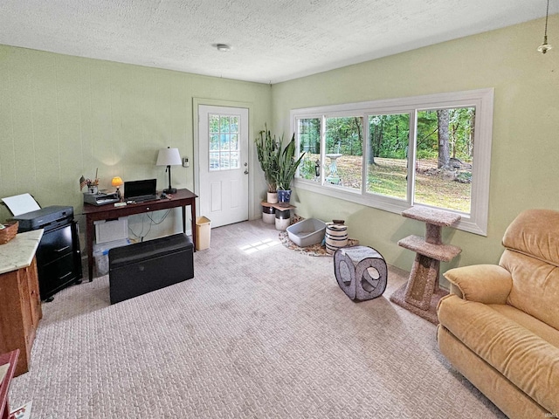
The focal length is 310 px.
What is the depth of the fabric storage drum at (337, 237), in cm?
400.8
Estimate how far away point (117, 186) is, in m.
3.723
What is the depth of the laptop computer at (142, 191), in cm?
376.4
